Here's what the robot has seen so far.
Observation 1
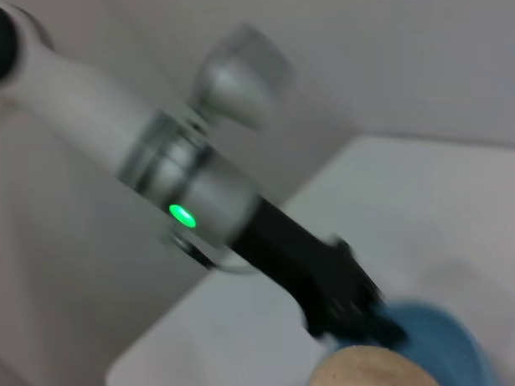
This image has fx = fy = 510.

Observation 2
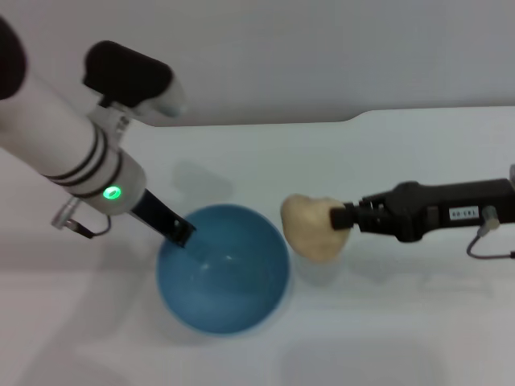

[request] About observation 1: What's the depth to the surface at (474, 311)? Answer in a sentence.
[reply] Relative to the camera, the surface at (474, 311) sits at a depth of 0.480 metres.
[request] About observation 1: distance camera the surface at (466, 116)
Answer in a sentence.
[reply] In camera coordinates, the surface at (466, 116) has a depth of 0.639 metres.
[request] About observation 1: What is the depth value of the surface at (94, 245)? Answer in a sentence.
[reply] The camera's distance to the surface at (94, 245) comes out to 1.318 metres.
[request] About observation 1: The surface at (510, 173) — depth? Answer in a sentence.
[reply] The image puts the surface at (510, 173) at a depth of 0.593 metres.
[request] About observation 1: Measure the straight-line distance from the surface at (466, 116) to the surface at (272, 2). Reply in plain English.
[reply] Straight-line distance, the surface at (466, 116) to the surface at (272, 2): 0.338 metres.
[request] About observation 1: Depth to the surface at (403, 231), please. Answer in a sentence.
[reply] The range from the camera to the surface at (403, 231) is 0.631 metres.
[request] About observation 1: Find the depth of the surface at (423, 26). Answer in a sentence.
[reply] From where the picture was taken, the surface at (423, 26) is about 0.584 metres away.
